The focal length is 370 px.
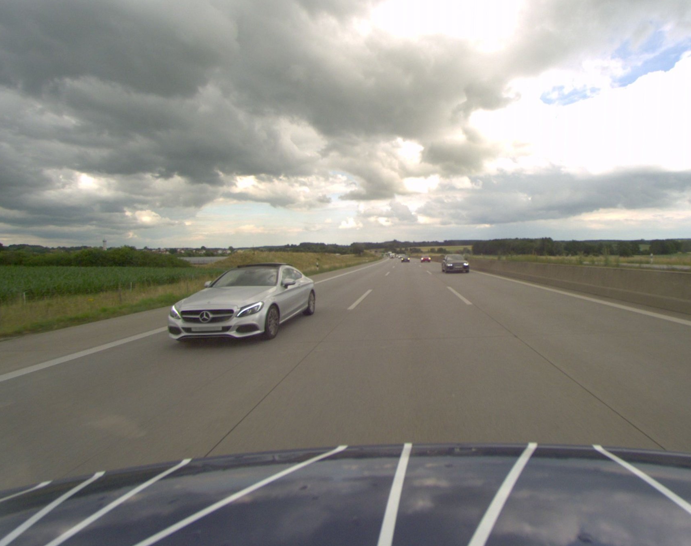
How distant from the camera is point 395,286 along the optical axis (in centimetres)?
1885

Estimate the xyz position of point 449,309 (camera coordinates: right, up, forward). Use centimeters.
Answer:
(312, -107, 1049)

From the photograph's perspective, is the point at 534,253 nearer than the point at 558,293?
No

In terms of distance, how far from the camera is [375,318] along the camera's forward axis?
31.7 ft

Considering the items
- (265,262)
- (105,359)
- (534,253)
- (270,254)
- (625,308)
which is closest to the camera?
(105,359)

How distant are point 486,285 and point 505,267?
6.54 m

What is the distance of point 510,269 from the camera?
21.5 metres

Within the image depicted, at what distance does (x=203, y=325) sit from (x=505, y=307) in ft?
25.8

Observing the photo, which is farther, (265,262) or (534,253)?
(265,262)

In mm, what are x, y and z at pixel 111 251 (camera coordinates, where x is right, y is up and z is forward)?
(-39380, 3949, 72211)

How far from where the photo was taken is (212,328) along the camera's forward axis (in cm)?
702

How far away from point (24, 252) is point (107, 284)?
54212 millimetres

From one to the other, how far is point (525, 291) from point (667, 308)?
609cm

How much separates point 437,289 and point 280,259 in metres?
65.4

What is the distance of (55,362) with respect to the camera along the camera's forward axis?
735 cm

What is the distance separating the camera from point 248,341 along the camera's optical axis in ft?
22.9

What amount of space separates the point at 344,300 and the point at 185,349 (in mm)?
7086

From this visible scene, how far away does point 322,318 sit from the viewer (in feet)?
33.9

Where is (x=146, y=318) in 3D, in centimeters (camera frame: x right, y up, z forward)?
(-573, -132, 1229)

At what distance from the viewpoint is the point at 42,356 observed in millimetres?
7948

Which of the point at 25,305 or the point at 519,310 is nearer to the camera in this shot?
the point at 519,310

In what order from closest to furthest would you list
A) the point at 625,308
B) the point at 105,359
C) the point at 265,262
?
1. the point at 105,359
2. the point at 625,308
3. the point at 265,262

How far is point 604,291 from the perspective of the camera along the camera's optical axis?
10.4m
